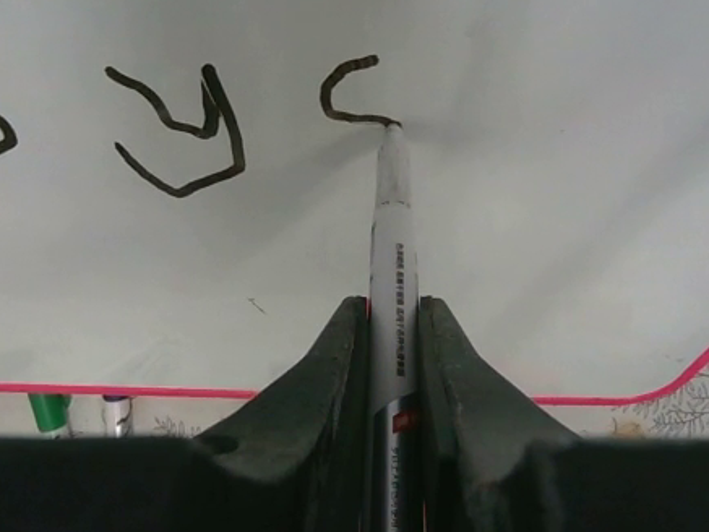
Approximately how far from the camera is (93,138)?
0.176m

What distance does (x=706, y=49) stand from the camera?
15.2 cm

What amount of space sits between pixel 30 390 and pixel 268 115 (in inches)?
7.07

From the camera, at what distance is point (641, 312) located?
9.83 inches

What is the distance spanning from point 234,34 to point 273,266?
0.284 ft

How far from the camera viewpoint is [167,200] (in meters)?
0.195

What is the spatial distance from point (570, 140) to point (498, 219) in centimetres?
3.6

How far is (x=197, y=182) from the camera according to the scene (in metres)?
0.190

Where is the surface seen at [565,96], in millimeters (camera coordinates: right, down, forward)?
(51, -41, 163)

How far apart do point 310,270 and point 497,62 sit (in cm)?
9.4

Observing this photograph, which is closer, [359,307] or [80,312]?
[359,307]

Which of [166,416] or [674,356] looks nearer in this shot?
[674,356]

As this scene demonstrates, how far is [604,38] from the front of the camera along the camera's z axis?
0.150 metres

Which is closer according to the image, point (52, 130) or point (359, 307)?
point (359, 307)

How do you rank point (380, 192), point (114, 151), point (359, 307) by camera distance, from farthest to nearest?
point (114, 151), point (380, 192), point (359, 307)

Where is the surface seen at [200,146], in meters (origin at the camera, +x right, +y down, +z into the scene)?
(-0.039, -0.030, 0.178)

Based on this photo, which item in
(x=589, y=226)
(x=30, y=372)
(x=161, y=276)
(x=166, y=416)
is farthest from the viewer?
(x=166, y=416)

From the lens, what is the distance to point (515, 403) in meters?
0.090

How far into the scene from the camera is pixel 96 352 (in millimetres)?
266

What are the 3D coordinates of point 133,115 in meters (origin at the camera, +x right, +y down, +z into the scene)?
(-0.053, -0.036, 0.170)

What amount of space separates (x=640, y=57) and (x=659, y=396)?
205 millimetres

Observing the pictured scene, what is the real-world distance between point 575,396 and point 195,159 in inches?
8.08

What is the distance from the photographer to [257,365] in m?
0.275
